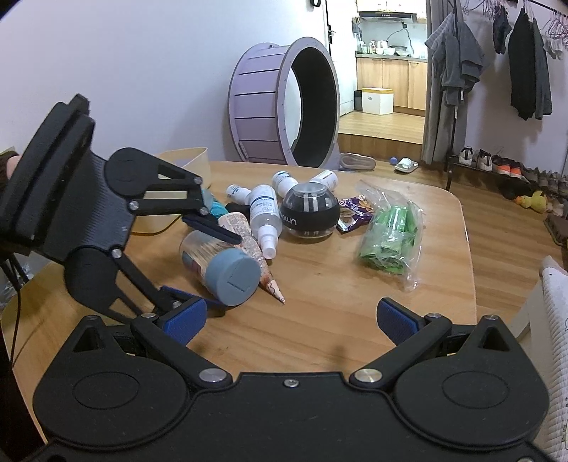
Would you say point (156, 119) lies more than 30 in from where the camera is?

yes

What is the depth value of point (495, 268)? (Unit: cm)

I'd estimate 91.5 cm.

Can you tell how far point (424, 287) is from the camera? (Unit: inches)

It's roughly 9.3 in from the lens.

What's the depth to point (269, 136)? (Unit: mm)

About 1127 mm from the camera.

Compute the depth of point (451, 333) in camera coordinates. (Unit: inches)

I'd say 3.2 in.

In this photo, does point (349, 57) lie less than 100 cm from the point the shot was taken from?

no

